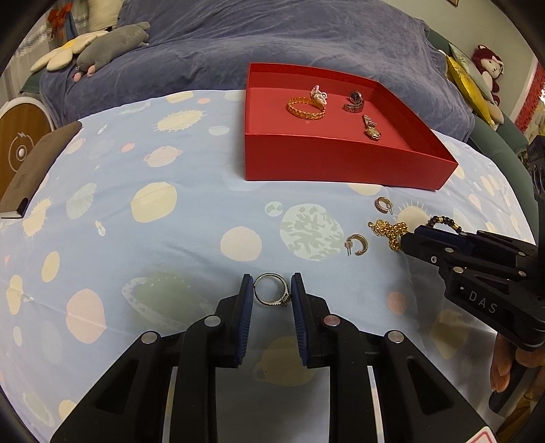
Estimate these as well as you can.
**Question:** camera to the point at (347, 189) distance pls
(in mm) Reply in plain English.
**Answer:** The point at (347, 189) appears at a camera distance of 190 millimeters.

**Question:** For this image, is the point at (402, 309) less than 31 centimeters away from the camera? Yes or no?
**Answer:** Yes.

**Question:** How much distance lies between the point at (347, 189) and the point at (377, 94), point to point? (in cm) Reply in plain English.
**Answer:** Going straight from the point at (347, 189) to the point at (377, 94) covers 27.1 centimeters.

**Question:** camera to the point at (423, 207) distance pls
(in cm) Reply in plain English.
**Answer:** The point at (423, 207) sits 19.2 centimeters from the camera.

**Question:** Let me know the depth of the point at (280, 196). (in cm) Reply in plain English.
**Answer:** In this image, the depth of the point at (280, 196) is roughly 17.7 centimeters.

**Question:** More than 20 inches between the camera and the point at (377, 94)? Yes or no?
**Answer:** No.

